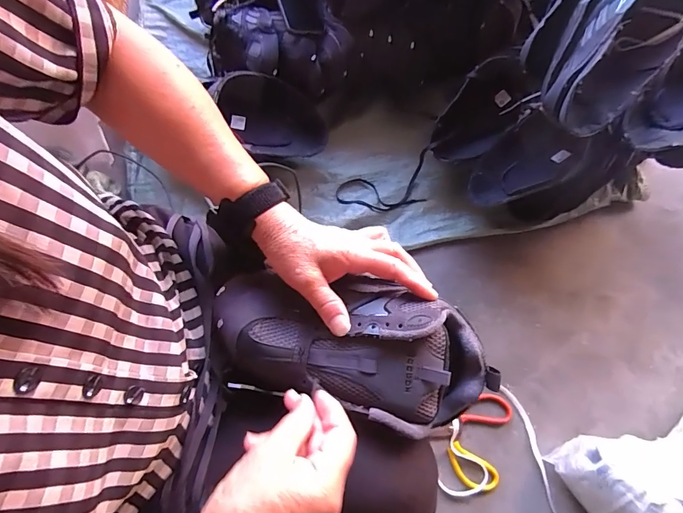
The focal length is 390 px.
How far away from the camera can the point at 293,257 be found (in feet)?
1.088

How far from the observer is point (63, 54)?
10.03 inches

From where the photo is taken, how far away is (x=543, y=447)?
0.725 meters

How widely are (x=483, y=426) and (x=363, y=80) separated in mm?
723

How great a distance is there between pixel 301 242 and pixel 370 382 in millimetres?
133

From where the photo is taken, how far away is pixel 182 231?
1.381ft

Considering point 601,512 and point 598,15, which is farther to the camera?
point 601,512

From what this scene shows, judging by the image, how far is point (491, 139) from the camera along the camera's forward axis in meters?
0.783

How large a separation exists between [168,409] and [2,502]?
4.04 inches

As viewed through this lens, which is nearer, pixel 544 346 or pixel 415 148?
pixel 544 346

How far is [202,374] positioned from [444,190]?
66.7cm

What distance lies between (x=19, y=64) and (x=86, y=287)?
13.4 centimetres

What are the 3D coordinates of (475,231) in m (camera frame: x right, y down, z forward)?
(0.286, -0.053, 0.837)

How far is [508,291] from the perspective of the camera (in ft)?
2.652

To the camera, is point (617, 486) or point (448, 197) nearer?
point (617, 486)

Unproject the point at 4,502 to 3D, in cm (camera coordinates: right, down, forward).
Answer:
(-16.0, 11.6, 18.5)

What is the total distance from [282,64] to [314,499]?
745 millimetres

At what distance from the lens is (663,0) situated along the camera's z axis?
588 mm

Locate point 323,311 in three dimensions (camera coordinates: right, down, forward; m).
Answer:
(-0.015, 0.047, 0.336)

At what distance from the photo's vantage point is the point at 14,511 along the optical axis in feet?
0.621

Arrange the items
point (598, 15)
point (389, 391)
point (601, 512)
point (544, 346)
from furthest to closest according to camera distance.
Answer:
1. point (544, 346)
2. point (601, 512)
3. point (598, 15)
4. point (389, 391)

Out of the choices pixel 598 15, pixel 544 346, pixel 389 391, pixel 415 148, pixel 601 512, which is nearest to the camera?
pixel 389 391

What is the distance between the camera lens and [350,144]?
0.901 metres
